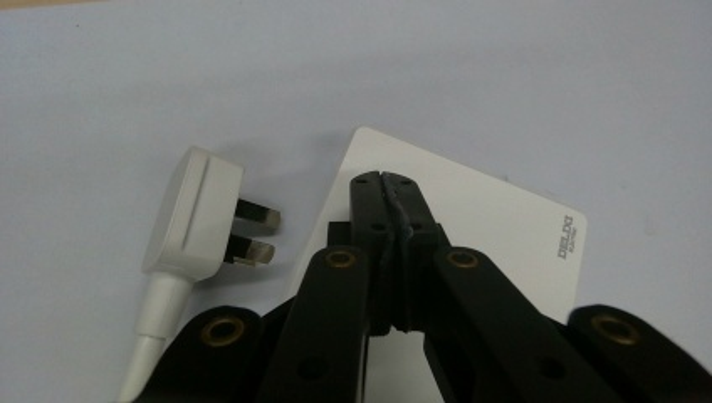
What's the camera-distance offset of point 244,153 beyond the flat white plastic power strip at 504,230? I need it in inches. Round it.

about 1 in

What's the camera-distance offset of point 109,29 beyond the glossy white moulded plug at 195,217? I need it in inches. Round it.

about 2 in

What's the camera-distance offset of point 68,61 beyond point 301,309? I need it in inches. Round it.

about 3 in

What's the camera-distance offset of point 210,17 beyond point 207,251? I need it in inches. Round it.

about 2 in

